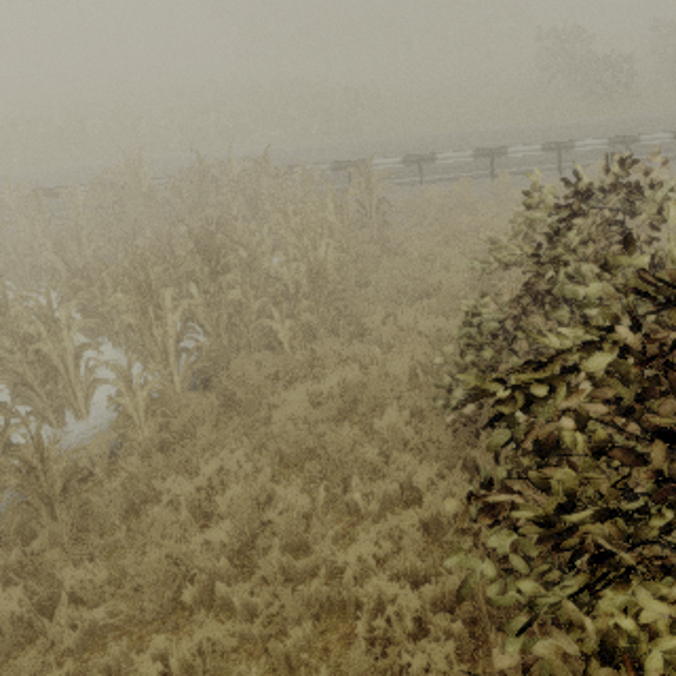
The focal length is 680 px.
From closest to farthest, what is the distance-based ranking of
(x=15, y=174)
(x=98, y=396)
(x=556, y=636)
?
(x=556, y=636) < (x=98, y=396) < (x=15, y=174)

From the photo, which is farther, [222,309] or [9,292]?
[9,292]

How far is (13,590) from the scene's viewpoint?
675cm

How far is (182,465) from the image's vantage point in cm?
844

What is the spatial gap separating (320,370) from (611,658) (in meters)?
7.00

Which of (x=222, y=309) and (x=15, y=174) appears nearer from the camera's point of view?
(x=222, y=309)

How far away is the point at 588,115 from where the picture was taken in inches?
1043

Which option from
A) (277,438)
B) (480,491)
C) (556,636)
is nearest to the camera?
(556,636)

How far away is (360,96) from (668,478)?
1112 inches

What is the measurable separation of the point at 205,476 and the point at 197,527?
29.5 inches

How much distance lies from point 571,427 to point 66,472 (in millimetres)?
7149

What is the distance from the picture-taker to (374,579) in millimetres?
6017

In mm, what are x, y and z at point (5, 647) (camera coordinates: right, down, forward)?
(-2711, 2545, 6661)

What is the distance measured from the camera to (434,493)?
24.4 feet

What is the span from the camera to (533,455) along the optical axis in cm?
447

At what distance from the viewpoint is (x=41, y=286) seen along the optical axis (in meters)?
15.3

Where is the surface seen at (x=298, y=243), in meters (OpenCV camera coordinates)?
(-0.57, -1.55, 11.01)

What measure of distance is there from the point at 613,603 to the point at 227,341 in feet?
26.3

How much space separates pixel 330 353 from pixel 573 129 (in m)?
17.5

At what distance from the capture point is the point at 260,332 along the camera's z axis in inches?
419

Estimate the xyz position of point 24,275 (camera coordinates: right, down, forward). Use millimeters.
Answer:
(-6257, -1394, 15108)

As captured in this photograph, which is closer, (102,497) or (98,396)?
(102,497)
